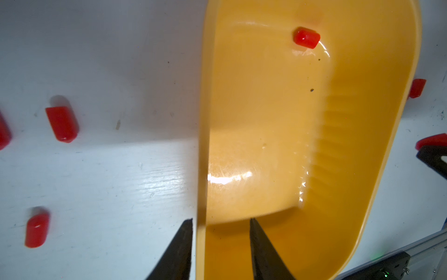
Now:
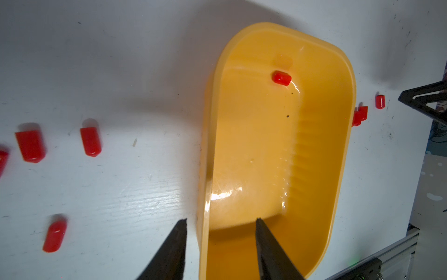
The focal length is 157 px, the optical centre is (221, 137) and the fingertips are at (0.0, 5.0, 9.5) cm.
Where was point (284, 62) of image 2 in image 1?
[311, 14]
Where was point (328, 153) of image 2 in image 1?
[367, 138]
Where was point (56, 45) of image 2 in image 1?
out of view
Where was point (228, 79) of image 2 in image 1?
[234, 41]
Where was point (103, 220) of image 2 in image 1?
[90, 213]
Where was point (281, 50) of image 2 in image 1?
out of view
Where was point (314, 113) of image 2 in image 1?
[350, 85]
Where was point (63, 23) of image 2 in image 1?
out of view
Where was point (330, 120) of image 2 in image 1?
[373, 93]
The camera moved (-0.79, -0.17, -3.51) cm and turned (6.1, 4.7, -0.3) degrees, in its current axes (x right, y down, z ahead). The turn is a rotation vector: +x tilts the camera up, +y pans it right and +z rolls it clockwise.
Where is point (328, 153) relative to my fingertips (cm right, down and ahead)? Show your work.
In image 1: (367, 138)
Lens distortion: small
With the camera's turn undone = (367, 138) rotated by (-6.1, -4.7, 0.3) degrees = (345, 155)
Parallax in x = 345 − 328 = 17 px
Pixels from centre = 345 − 221 = 124 px
Depth = (focal length × move right − pixels from centre × move ahead) / parallax = (157 × (-0.79) − 124 × (-3.51)) / 17 = (-124.03 − (-435.24)) / 17 = 311.21 / 17 = 18.3 cm
Right of the camera = (x − centre x) × depth / focal length = (328 − 221) × 18.3 / 157 = 12.5 cm
Down from the camera = (y − centre y) × depth / focal length = (153 − 137) × 18.3 / 157 = 1.9 cm
From the fingertips = (right, down, depth) − fingertips = (12.5, 1.9, 18.3) − (0.0, 5.0, 9.5) = (12.5, -3.1, 8.8) cm
If I closed now, would that point be between the fingertips? no
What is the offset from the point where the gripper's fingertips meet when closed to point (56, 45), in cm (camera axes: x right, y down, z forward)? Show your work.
In image 1: out of view, so can't triangulate
Estimated depth ≈ 12.4 cm
Right of the camera ≈ -13.1 cm
Down from the camera ≈ -6.8 cm
From the fingertips = (right, down, depth) − fingertips = (-13.1, -6.8, 12.4) − (0.0, 5.0, 9.5) = (-13.1, -11.8, 2.9) cm
If I closed now, would that point be between the fingertips? no
